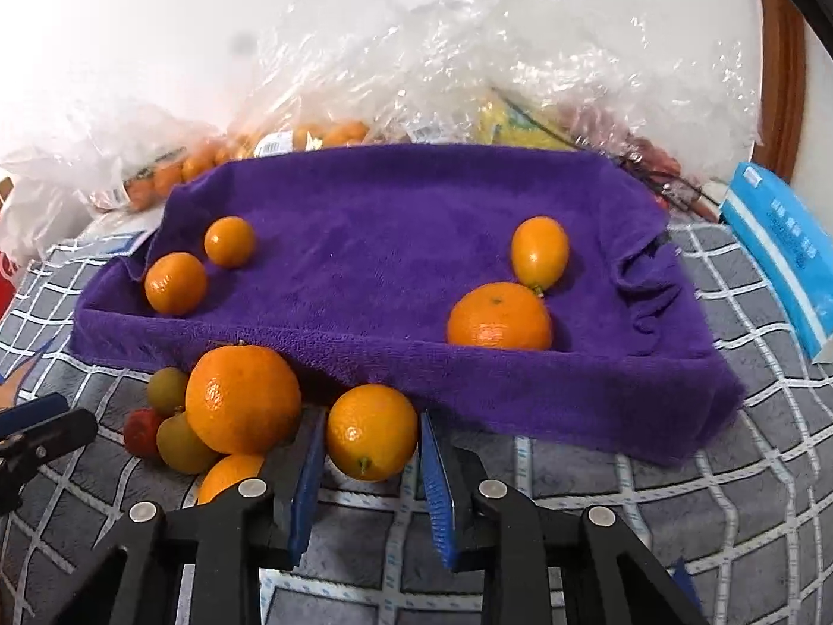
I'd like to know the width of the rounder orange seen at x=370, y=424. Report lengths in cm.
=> I'd estimate 2.8 centimeters.
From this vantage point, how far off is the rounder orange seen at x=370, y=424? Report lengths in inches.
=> It's about 4.1 inches away.
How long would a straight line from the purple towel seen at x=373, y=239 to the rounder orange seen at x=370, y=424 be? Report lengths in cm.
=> 15.1 centimeters or so.
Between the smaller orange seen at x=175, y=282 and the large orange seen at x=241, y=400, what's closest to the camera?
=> The large orange, I think.
